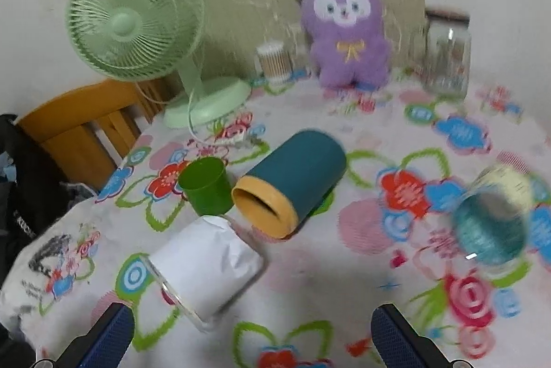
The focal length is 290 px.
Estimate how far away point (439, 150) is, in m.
0.280
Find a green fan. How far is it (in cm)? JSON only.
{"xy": [134, 14], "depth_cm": 27.8}
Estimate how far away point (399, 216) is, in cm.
24.3
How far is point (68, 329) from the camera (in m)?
0.262
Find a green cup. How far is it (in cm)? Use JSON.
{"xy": [203, 182], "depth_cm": 30.6}
